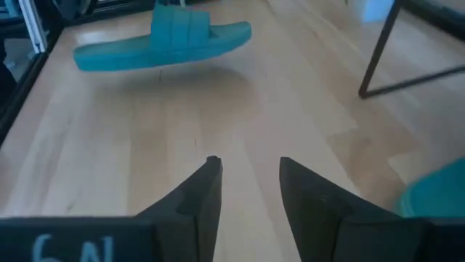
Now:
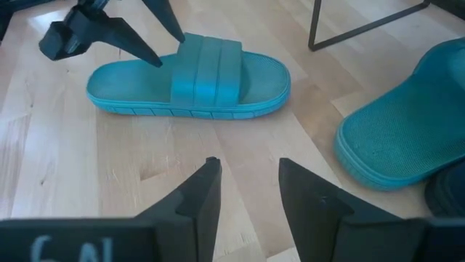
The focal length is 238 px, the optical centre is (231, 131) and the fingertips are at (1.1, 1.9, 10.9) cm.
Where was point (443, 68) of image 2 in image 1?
out of view
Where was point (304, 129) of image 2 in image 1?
[355, 187]
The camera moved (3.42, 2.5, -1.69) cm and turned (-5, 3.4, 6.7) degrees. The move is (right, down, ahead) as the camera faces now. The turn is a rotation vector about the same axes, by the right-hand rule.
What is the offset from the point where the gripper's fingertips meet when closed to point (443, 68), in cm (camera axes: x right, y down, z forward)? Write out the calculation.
Match in image 1: out of view, so can't triangulate
Depth by eye ≈ 24.8 cm
Right of the camera ≈ 22.4 cm
Down from the camera ≈ -6.7 cm
From the fingertips = (right, down, depth) - fingertips = (22.4, -6.7, 24.8) - (1.1, 1.9, 10.9) = (21.3, -8.6, 13.9) cm
Between the fingers? no
